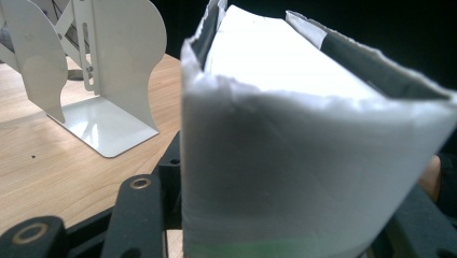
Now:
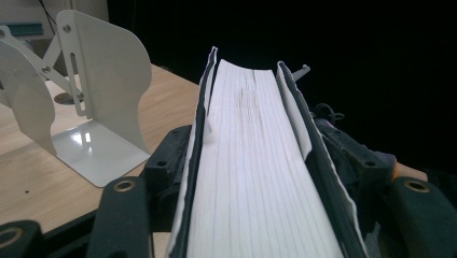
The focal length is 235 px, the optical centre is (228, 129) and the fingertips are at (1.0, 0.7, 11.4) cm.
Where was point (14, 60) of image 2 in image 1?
[29, 21]
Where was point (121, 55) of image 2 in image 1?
[135, 24]
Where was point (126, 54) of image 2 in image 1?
[141, 23]
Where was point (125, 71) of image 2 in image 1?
[138, 42]
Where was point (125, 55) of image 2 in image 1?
[140, 24]
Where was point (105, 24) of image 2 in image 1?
out of view
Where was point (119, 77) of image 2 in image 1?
[131, 49]
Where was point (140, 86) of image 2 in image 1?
[153, 58]
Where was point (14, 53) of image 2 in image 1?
[30, 9]
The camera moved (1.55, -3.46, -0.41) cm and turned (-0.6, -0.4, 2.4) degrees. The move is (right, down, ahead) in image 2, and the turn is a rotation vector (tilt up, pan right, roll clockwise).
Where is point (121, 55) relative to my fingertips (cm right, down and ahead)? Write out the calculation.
In image 1: (135, 24)
Lens distortion: small
With the camera's turn undone = (135, 24) rotated by (0.6, 0.4, -2.4) degrees = (132, 25)
Disparity in y = 25 − 55 = -30 px
Pixels from centre = 25 − 129 = -104 px
Depth = (focal length × move down − pixels from centre × move ahead) ÷ disparity = (235 × (-3.46) − (-104) × (-0.41)) ÷ (-30) = (-813.1 − 42.64) ÷ (-30) = -855.74 ÷ (-30) = 28.5 cm
Right of the camera ≈ -13.1 cm
Down from the camera ≈ -9.1 cm
From the fingertips = (right, down, depth) − fingertips = (-13.1, -9.1, 28.5) − (1.0, 0.7, 11.4) = (-14.1, -9.8, 17.1) cm
Between the fingers? no
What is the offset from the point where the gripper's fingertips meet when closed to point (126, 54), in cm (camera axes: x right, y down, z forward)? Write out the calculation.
In image 1: (141, 23)
Lens distortion: small
With the camera's turn undone = (141, 23) rotated by (0.6, 0.4, -2.4) degrees = (138, 24)
Disparity in y = 24 − 54 = -30 px
Pixels from centre = 24 − 129 = -105 px
Depth = (focal length × move down − pixels from centre × move ahead) ÷ disparity = (235 × (-3.46) − (-105) × (-0.41)) ÷ (-30) = (-813.1 − 43.05) ÷ (-30) = -856.15 ÷ (-30) = 28.5 cm
Right of the camera ≈ -12.5 cm
Down from the camera ≈ -9.2 cm
From the fingertips = (right, down, depth) − fingertips = (-12.5, -9.2, 28.5) − (1.0, 0.7, 11.4) = (-13.5, -9.9, 17.1) cm
Between the fingers? no
